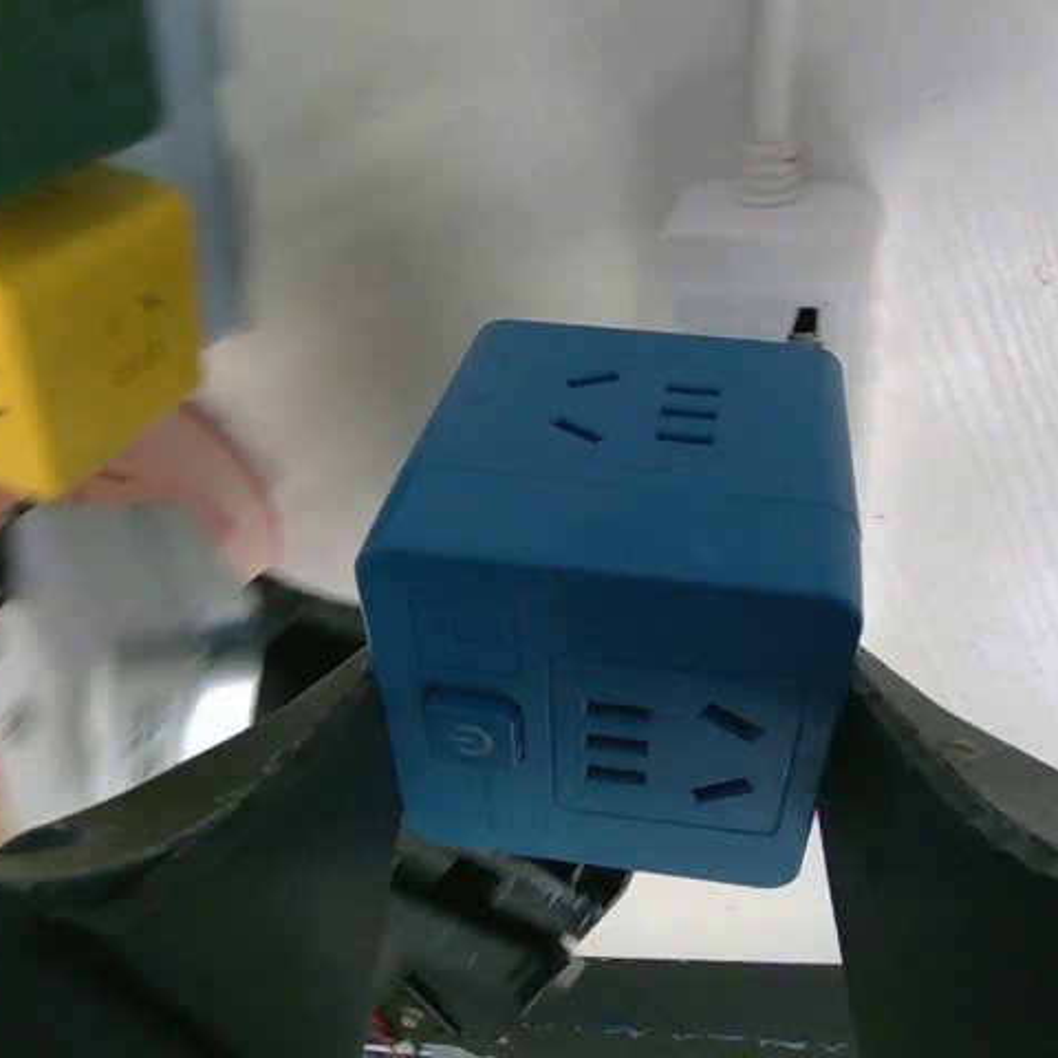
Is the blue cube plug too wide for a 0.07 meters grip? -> No
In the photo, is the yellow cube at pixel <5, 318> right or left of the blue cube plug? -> left
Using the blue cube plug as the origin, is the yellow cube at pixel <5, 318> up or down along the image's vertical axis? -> up
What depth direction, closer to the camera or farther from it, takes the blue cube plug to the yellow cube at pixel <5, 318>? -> farther
